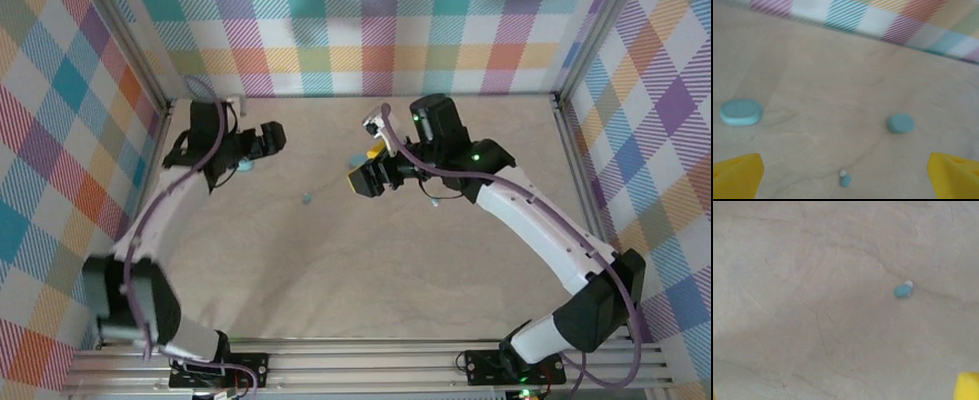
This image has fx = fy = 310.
measured distance the earbud at pixel x=902, y=289 to the spot at x=805, y=253:
16.8 centimetres
closest to lens, the earbud at pixel x=902, y=289 or the spot at x=715, y=316:
the earbud at pixel x=902, y=289
camera depth of the spot at x=780, y=342:
43.0 centimetres
